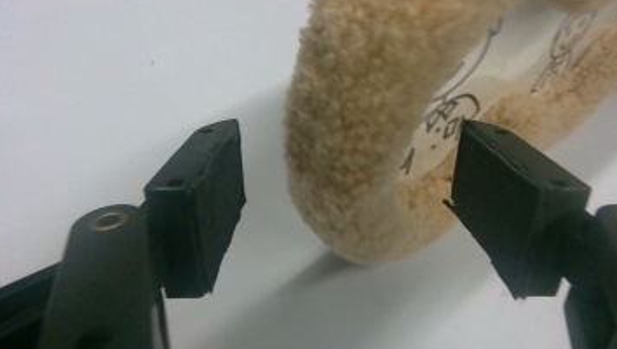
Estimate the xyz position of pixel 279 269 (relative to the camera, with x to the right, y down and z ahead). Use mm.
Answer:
(-11, 38, 153)

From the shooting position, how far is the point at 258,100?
0.625 ft

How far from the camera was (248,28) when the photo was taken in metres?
0.21

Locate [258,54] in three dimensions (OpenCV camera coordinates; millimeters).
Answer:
(-27, -65, 205)

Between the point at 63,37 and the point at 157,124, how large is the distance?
74mm

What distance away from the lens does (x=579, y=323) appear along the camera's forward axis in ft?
0.22

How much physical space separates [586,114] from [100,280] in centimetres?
23.3

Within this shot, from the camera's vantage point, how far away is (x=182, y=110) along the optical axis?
0.597 ft

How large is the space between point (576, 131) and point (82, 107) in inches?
10.16

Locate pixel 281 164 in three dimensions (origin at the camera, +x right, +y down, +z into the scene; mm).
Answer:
(-12, -4, 175)

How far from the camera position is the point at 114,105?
179 mm

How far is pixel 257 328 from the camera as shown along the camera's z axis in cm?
14.1

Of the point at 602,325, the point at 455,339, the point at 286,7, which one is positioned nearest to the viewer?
the point at 602,325

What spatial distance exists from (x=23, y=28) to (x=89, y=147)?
0.08 meters

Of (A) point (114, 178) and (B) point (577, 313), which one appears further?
(A) point (114, 178)

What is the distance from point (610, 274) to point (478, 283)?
107 millimetres

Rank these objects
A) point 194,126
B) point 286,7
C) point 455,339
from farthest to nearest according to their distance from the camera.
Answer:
point 286,7
point 194,126
point 455,339

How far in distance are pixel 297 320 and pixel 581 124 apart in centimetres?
19.0

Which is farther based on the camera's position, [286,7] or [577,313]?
[286,7]

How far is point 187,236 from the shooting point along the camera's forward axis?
0.251 ft

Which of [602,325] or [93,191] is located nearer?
[602,325]

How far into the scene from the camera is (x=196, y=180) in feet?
0.25

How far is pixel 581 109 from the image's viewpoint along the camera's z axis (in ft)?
0.63
